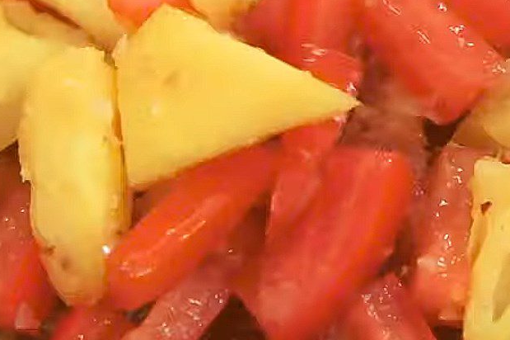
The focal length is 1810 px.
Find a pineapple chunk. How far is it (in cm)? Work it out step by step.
Pixel: (73, 171)
Edges: (68, 47), (78, 302)
Apparent size = sqrt((78 - 68)^2 + (302 - 47)^2) = 255 px
Actual size: about 4.2 cm
Distance = focal length * actual size / apparent size = 1810 * 4.2 / 255 = 29.8 cm
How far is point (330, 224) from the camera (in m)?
0.30
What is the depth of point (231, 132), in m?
0.29
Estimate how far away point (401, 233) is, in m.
0.31
